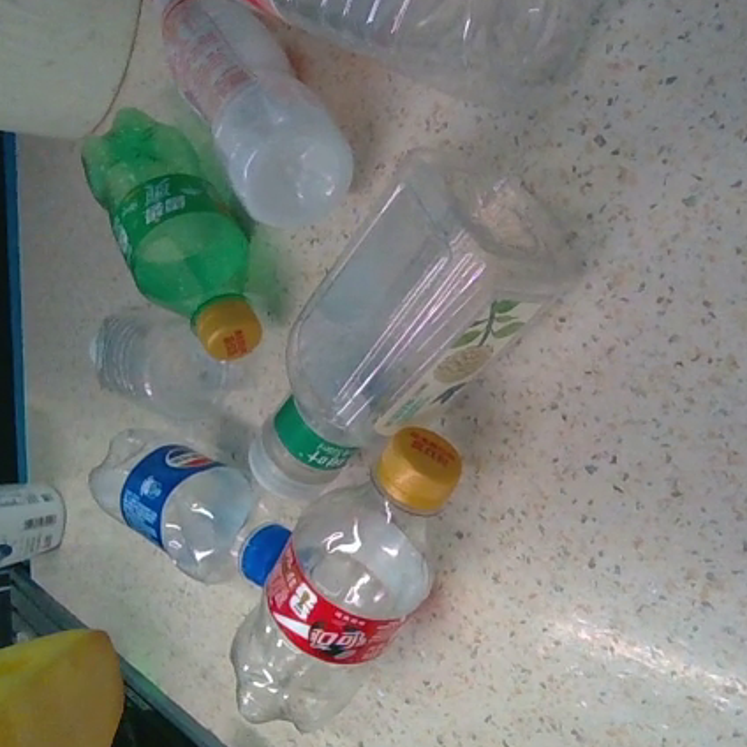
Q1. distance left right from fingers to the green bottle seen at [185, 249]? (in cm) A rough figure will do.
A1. Left: 12 centimeters

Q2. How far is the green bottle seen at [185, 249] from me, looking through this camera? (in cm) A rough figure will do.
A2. 34 centimeters

